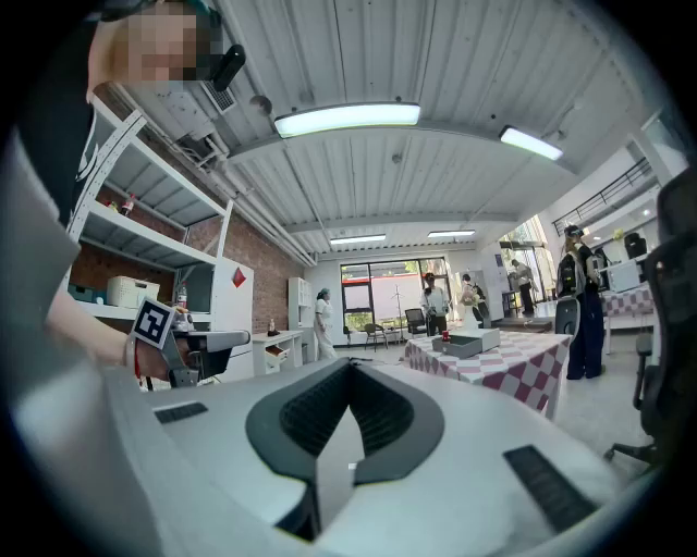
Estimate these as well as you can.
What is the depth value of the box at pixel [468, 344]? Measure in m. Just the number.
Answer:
0.59
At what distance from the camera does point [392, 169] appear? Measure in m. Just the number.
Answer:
2.09
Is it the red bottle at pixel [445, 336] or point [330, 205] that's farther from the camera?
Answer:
point [330, 205]
